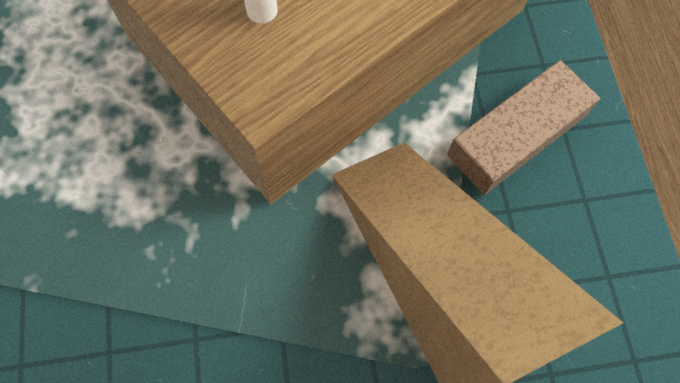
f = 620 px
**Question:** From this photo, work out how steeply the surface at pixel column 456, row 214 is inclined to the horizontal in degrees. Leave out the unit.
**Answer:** 40

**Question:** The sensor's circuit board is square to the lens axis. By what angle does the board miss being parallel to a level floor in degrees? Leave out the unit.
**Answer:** 21

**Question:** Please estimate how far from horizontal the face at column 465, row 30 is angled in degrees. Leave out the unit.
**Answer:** 90

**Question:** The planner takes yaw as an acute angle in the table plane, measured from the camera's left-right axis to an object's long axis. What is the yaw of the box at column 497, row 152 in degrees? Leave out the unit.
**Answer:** 38

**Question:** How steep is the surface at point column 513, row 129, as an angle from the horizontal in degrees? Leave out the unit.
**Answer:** 0

